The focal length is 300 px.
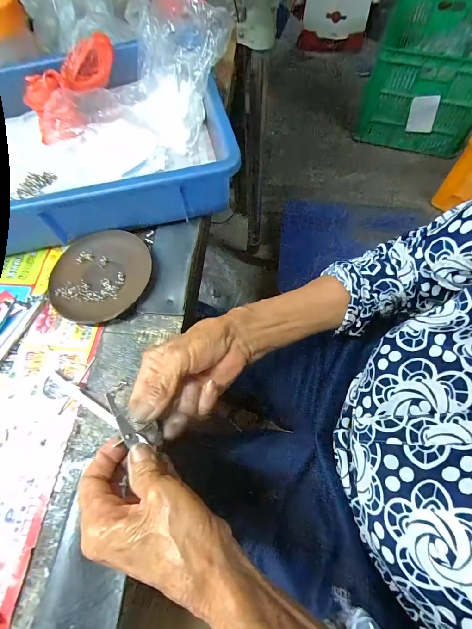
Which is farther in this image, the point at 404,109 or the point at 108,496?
the point at 404,109

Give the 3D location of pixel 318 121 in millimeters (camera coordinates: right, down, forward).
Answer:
(434, -1013, 1594)

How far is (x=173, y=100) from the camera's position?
0.456m

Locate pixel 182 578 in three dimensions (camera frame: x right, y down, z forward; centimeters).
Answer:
(-2.7, 13.4, 15.4)

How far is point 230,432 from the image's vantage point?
1.181ft

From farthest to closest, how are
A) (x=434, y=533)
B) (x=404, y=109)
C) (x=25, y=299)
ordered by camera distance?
(x=404, y=109), (x=25, y=299), (x=434, y=533)

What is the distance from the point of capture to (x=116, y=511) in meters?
0.176

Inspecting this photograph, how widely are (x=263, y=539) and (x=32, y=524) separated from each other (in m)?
0.206

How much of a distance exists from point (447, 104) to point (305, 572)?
5.896 ft

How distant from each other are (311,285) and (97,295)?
0.229 meters

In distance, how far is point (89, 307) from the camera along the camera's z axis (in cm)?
32.5

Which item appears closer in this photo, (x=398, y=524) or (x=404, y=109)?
(x=398, y=524)

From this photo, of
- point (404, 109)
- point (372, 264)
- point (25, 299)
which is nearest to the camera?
point (372, 264)

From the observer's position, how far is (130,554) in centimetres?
16.1

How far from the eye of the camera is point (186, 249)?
0.355 m

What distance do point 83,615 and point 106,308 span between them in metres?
0.245

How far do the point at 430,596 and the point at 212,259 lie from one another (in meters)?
1.074

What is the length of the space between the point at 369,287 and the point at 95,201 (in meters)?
0.289

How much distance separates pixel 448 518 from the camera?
7.65 inches

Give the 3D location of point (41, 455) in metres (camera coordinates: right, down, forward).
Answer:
(-0.174, 0.126, 0.271)

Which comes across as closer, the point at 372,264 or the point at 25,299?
the point at 372,264

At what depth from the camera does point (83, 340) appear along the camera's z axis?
0.319 metres

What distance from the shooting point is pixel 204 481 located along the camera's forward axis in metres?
0.331
